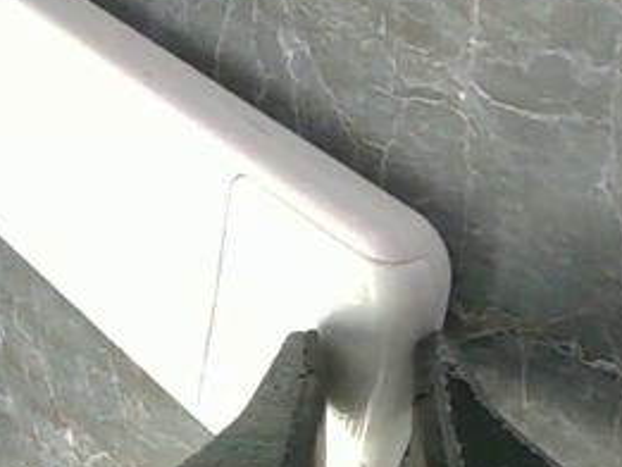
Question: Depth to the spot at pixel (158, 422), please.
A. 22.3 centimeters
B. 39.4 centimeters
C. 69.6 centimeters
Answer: A.

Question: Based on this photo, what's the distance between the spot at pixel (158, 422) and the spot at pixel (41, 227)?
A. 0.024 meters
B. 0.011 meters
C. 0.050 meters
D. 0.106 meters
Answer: C.

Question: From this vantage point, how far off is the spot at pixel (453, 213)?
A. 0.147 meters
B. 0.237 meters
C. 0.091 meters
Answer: A.

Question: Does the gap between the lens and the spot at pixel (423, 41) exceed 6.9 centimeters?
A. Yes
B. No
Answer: A.

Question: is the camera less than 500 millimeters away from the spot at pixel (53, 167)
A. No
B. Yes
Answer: B.

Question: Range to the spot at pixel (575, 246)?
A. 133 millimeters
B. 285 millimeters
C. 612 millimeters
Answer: A.

